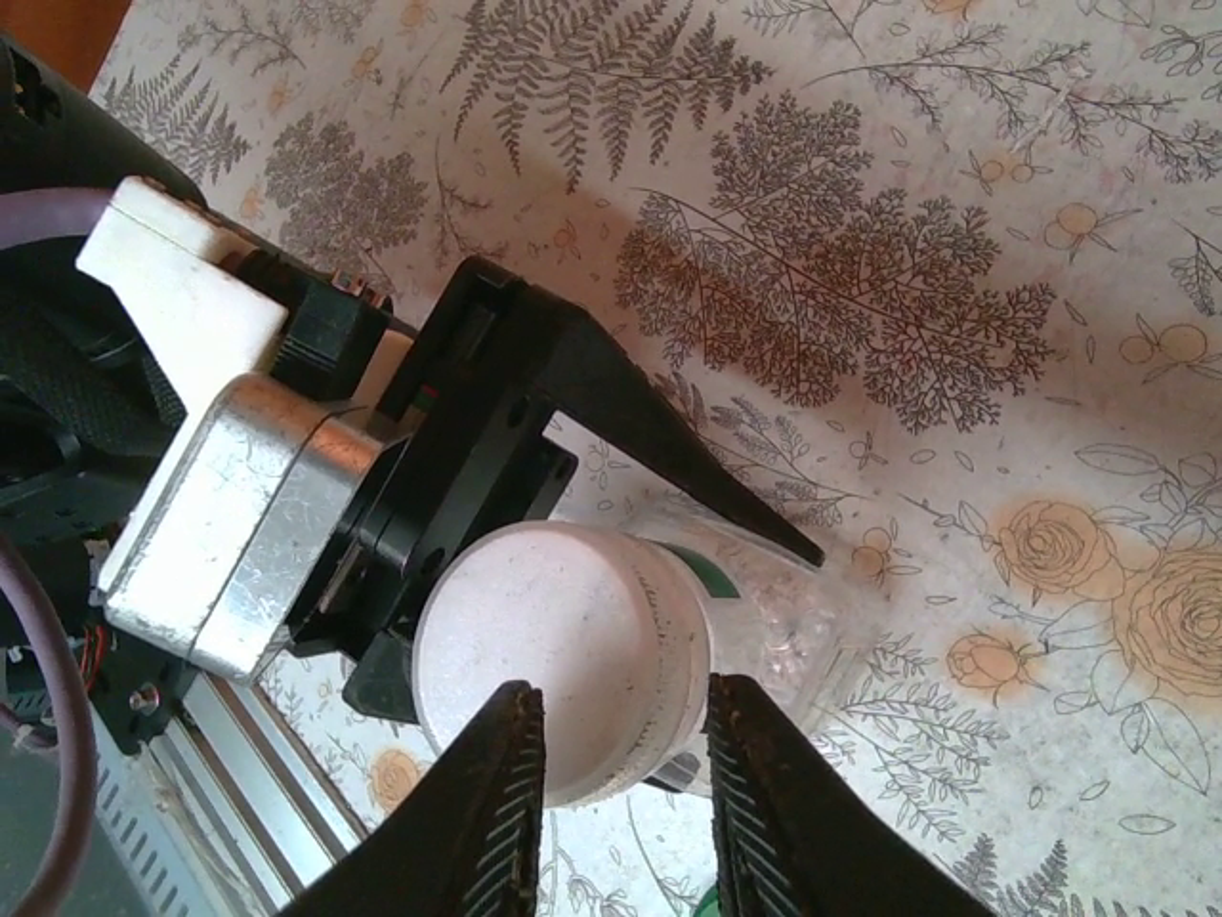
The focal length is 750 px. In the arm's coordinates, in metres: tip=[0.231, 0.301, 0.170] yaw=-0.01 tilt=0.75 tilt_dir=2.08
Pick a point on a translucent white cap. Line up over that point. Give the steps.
Translucent white cap: at (583, 612)
Spot straight below the gripper: (662, 702)
Error right in the image ≈ -0.011 m
Error up in the image ≈ 0.013 m
Image right, in the arm's axes = (cos(yaw), sin(yaw)) = (cos(-0.01), sin(-0.01)) = (1.000, -0.010)
Image up, in the arm's axes = (-sin(yaw), cos(yaw)) = (0.010, 1.000)
Move = error right * image right + error up * image up = -0.011 * (1.000, -0.010) + 0.013 * (0.010, 1.000) = (-0.011, 0.013) m
Goal = tip + move = (0.231, 0.301) + (-0.011, 0.013) = (0.220, 0.314) m
Distance to move = sqrt((-0.011)^2 + 0.013^2) = 0.017 m
Lined up to begin with (within 0.02 m)? 0.017 < 0.02, so yes
